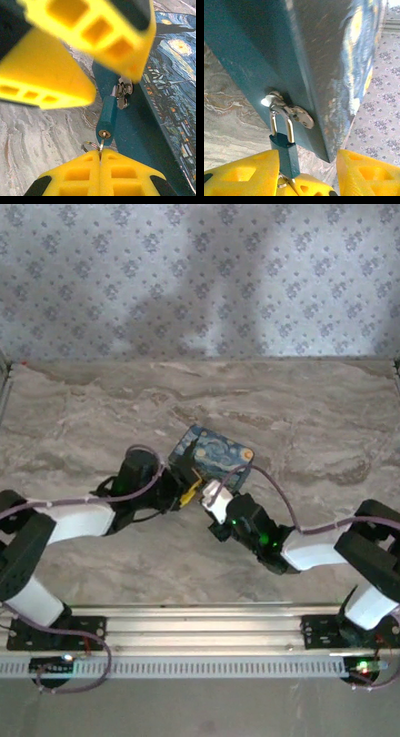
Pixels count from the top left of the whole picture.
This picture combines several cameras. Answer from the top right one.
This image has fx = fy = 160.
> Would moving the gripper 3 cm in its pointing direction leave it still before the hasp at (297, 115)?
No.
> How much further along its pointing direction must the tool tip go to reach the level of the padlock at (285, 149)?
Looks like 6 mm.
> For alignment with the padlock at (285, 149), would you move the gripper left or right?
Left, that's it.
